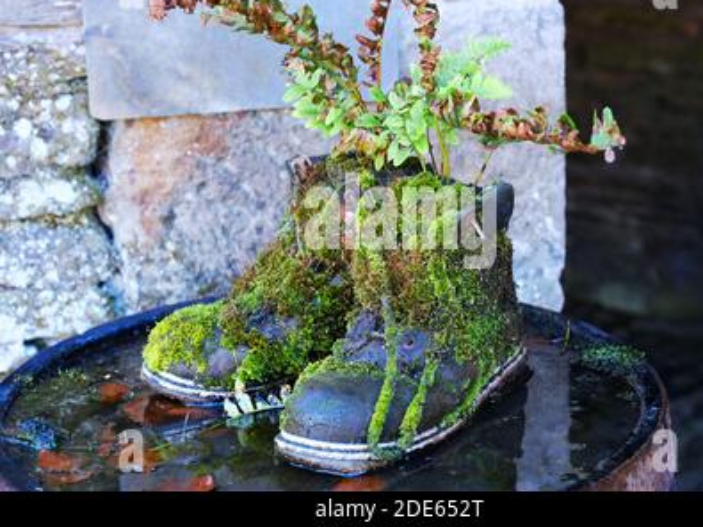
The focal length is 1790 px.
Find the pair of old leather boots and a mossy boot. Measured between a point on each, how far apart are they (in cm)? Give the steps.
Pair of old leather boots: pixel (356, 323), depth ≈ 141.4 cm
Mossy boot: pixel (408, 356), depth ≈ 138.4 cm
Difference across the image ≈ 4.7 cm
Depth difference = 141.4 − 138.4 = 3.0 cm
Total distance = √(difference across the image² + depth difference²) = √(4.7² + 3.0²) = 5.6 cm
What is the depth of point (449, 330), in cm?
139.8
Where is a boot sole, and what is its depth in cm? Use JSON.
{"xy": [365, 454], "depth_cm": 133.9}
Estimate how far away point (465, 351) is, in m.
1.405
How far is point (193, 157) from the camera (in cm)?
171.8
